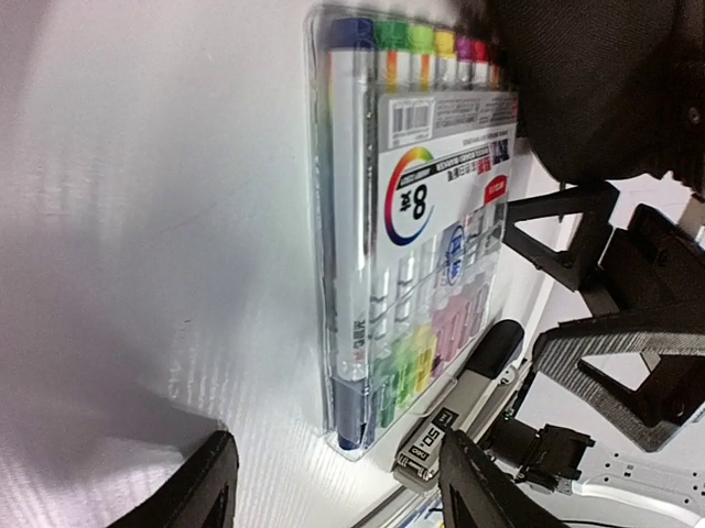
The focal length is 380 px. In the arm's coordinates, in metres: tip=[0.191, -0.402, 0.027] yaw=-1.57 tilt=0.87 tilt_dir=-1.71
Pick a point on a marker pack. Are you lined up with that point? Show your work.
Marker pack: at (412, 121)
Where the gripper would land if it went straight down: (282, 400)
Error right in the picture ≈ 0.046 m
Error up in the picture ≈ 0.075 m
Picture right, in the arm's axes = (cos(yaw), sin(yaw)) = (cos(-1.57), sin(-1.57)) = (0.001, -1.000)
Picture up, in the arm's axes = (-sin(yaw), cos(yaw)) = (1.000, 0.001)
Move = error right * picture right + error up * picture up = 0.046 * (0.001, -1.000) + 0.075 * (1.000, 0.001) = (0.075, -0.046) m
Target = tip + move = (0.191, -0.402) + (0.075, -0.046) = (0.266, -0.448) m
Distance to move = sqrt(0.075^2 + (-0.046)^2) = 0.088 m
Lined up (within 0.02 m)? 0.088 >= 0.02, so no
